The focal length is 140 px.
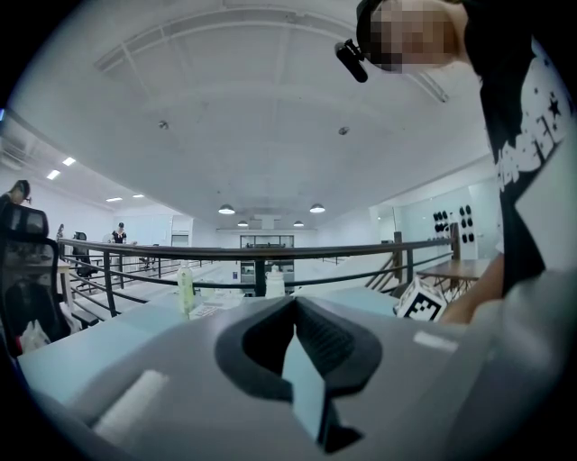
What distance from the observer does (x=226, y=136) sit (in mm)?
2498

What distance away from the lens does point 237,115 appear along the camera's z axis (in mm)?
2067

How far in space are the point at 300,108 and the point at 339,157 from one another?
1.667m

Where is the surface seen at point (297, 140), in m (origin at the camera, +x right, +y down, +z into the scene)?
(0.186, -2.062, 2.792)

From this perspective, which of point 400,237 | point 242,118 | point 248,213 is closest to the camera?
point 242,118

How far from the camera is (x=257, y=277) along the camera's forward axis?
2.690 ft

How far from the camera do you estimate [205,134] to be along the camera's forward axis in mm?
2315

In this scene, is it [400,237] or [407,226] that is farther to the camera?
[407,226]

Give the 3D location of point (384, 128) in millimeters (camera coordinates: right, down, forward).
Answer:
(2039, -2207, 2162)

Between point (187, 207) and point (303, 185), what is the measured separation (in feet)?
12.930

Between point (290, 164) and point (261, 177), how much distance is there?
1102 millimetres

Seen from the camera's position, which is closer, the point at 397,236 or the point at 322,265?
the point at 397,236

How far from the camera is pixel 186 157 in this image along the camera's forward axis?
2762mm

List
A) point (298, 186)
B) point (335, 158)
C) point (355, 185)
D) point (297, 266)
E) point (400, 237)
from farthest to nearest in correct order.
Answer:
1. point (297, 266)
2. point (298, 186)
3. point (355, 185)
4. point (335, 158)
5. point (400, 237)

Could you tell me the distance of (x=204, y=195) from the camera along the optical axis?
14.051ft

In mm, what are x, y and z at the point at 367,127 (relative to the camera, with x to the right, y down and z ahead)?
(1644, -2191, 2243)

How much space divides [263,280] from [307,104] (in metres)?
2.873

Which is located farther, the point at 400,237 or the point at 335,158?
the point at 335,158

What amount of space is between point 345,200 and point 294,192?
75.58 inches

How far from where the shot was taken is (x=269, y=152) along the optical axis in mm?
3125

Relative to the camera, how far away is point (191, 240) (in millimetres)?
4460

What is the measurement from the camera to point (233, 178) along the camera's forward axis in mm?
4024

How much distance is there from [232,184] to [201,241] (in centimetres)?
282.0
